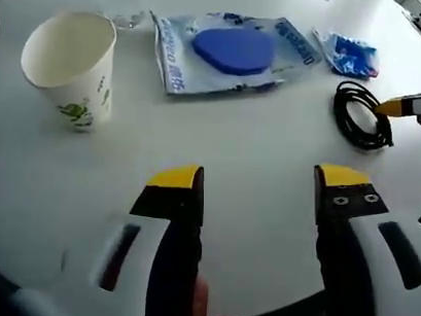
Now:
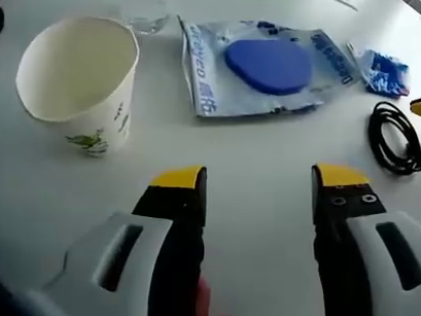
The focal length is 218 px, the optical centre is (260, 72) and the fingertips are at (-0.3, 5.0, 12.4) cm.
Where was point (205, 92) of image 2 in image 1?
[174, 73]
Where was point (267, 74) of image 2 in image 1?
[231, 58]
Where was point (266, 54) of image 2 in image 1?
[231, 40]
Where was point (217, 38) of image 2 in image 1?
[186, 29]
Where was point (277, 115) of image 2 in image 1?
[241, 92]
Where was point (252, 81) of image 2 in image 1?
[218, 64]
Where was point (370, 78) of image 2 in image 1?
[334, 61]
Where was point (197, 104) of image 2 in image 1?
[167, 84]
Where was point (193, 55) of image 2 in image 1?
[163, 43]
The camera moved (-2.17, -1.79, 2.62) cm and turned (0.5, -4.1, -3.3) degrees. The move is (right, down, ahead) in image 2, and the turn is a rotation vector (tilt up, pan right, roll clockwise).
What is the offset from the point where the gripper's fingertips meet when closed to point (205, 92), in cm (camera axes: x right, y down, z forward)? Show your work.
Same point in image 1: (174, 73)
Lens distortion: small
Without the rotation = (174, 73) rotated by (-0.5, 4.1, 3.3) degrees = (192, 70)
Parallax in y = 70 - 92 = -22 px
Pixels from centre = 70 - 72 = -2 px
Depth = (focal length * move down - pixels from centre * move ahead) / parallax = (218 * (-1.79) - (-2) * 2.62) / (-22) = (-390.22 - (-5.24)) / (-22) = -384.98 / (-22) = 17.5 cm
Right of the camera = (x - centre x) * depth / focal length = (205 - 260) * 17.5 / 218 = -4.4 cm
Down from the camera = (y - centre y) * depth / focal length = (92 - 72) * 17.5 / 218 = 1.6 cm
From the fingertips = (right, down, depth) - fingertips = (-4.4, 1.6, 17.5) - (-0.3, 5.0, 12.4) = (-4.1, -3.4, 5.1) cm
Would the fingertips close on that exact spot? no
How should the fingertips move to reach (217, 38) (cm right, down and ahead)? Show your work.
Same point in image 1: (186, 29)
Lens distortion: too large to triangulate
Depth ~ 22.6 cm
Right of the camera = (x - centre x) * depth / focal length = (217 - 260) * 22.6 / 218 = -4.5 cm
Down from the camera = (y - centre y) * depth / focal length = (38 - 72) * 22.6 / 218 = -3.5 cm
From the fingertips = (right, down, depth) - fingertips = (-4.5, -3.5, 22.6) - (-0.3, 5.0, 12.4) = (-4.2, -8.5, 10.2) cm
Would the fingertips close on that exact spot? no
